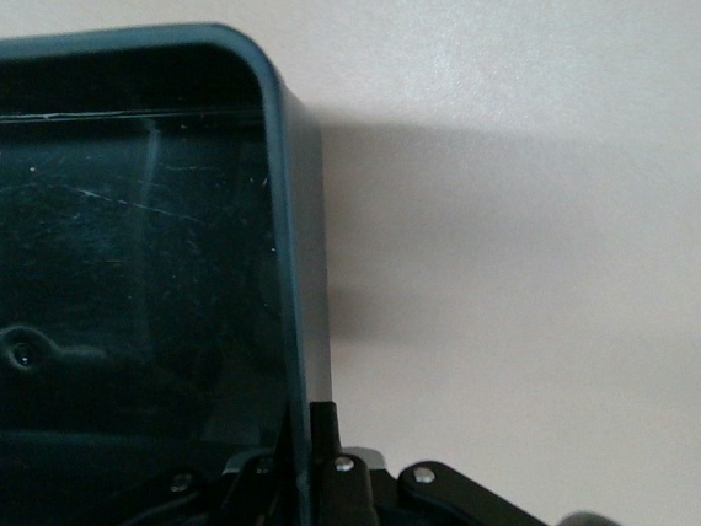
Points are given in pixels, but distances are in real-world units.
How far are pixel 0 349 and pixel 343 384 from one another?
0.619 feet

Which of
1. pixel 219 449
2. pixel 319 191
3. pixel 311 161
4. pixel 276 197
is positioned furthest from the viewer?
pixel 219 449

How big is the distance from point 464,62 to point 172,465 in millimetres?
253

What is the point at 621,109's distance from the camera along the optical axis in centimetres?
22.1

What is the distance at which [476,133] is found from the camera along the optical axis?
229 mm

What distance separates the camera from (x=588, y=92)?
21.9 cm

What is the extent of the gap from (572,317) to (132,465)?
0.819 ft

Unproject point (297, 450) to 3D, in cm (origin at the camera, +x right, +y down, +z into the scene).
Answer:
(-1.4, 4.9, 12.6)

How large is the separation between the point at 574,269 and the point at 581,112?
0.079 meters

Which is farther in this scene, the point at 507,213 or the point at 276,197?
the point at 507,213

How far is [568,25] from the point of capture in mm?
211

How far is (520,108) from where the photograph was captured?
0.734 ft

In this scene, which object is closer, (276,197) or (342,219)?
(276,197)

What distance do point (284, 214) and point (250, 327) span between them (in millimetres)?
138

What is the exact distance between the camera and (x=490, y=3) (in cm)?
21.0

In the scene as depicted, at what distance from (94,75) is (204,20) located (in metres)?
0.104

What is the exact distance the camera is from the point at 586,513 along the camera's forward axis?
29.3cm

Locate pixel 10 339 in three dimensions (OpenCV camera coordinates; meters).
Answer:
(-0.184, 0.042, 0.253)

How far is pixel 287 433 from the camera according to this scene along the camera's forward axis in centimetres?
13.6

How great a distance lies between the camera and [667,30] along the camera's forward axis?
20.9 cm

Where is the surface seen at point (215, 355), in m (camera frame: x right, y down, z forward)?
(-0.070, 0.048, 0.248)

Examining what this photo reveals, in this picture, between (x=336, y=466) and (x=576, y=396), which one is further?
(x=576, y=396)

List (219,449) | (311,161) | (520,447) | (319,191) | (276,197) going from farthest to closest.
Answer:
1. (520,447)
2. (219,449)
3. (319,191)
4. (311,161)
5. (276,197)
